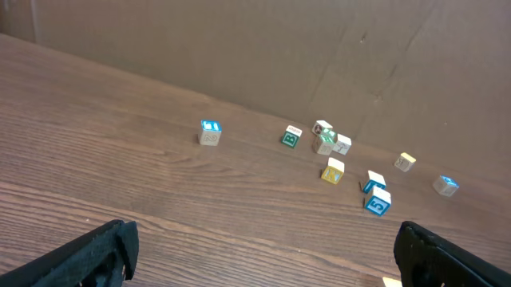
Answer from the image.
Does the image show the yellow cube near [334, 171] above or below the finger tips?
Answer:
above
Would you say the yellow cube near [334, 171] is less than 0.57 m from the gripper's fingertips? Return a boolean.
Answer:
true
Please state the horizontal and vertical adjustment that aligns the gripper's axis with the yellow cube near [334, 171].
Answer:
right by 0.133 m / down by 0.165 m
